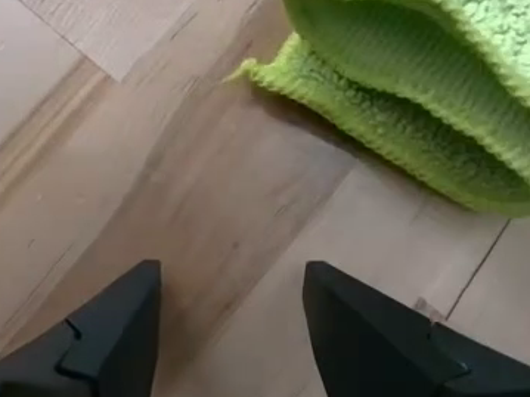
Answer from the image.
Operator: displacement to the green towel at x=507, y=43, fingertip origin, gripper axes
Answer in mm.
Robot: The move that takes the tool tip to the green towel, in its own frame, is 51 mm to the right, 53 mm up and 3 mm forward.
